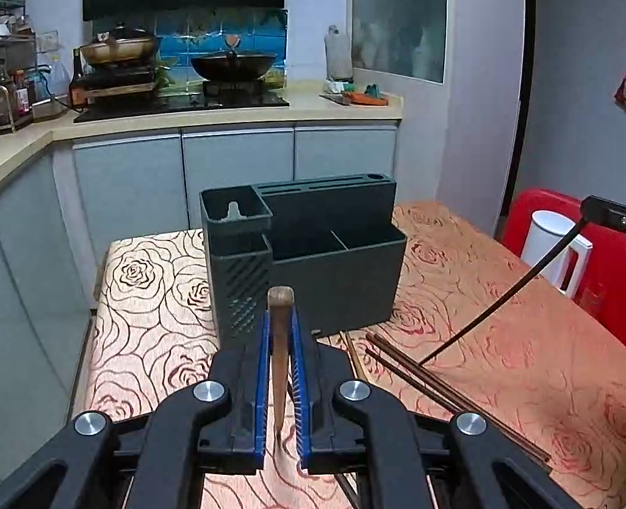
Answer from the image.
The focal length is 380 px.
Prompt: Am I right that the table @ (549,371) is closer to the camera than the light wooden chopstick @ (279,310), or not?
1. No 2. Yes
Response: 1

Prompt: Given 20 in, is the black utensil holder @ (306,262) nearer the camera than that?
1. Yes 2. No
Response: 1

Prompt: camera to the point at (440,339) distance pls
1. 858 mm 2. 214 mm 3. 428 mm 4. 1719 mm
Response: 3

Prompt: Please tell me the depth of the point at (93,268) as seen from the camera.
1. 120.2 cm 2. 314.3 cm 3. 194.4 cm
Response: 1

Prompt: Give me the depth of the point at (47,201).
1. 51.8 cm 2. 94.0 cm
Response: 2

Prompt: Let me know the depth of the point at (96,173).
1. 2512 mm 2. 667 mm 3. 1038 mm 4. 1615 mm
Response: 3

